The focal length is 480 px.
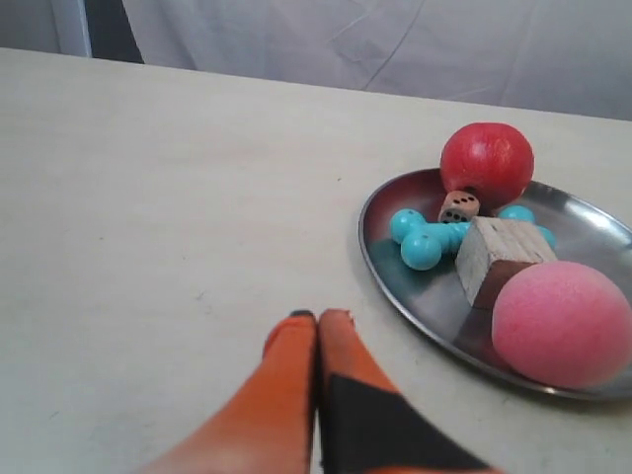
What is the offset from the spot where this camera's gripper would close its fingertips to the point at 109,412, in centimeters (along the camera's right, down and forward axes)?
(-11.3, 7.5, 14.6)

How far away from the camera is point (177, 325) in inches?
12.49

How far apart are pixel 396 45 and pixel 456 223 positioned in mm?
467

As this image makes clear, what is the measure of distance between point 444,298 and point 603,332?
11.2 cm

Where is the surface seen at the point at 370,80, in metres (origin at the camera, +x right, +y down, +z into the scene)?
(0.095, -0.227, 0.821)

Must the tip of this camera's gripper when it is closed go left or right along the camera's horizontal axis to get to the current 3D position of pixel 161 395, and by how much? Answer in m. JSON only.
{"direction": "left", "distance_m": 0.088}

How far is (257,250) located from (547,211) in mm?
288

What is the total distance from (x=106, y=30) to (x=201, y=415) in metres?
0.867

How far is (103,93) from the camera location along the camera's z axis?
57.1cm

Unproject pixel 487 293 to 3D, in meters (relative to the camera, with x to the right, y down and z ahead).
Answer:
(0.125, 0.057, 0.353)

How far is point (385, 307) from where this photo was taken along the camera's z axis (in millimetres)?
352

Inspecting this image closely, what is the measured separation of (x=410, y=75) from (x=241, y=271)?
57.1cm

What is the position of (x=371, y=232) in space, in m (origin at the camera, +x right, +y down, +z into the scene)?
(0.048, 0.015, 0.409)

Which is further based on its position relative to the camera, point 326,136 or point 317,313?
point 326,136

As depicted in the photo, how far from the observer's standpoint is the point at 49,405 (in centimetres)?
26.5

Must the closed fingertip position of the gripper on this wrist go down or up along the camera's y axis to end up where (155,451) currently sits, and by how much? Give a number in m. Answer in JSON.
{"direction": "down", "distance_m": 0.090}

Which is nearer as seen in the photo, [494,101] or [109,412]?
[109,412]

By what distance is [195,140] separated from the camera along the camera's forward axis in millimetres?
511

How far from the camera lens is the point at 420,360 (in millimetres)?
318

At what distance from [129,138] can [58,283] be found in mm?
206

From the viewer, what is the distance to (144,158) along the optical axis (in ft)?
1.547

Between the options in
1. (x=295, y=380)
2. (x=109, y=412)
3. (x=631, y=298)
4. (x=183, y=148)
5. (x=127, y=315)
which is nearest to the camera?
(x=295, y=380)

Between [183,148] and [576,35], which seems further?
[576,35]

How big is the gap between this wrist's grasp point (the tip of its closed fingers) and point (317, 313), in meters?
0.223

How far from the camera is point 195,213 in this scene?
412mm

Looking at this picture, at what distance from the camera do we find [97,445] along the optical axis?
251mm

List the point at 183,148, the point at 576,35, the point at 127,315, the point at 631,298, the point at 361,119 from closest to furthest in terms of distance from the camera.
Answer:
the point at 127,315, the point at 631,298, the point at 183,148, the point at 361,119, the point at 576,35
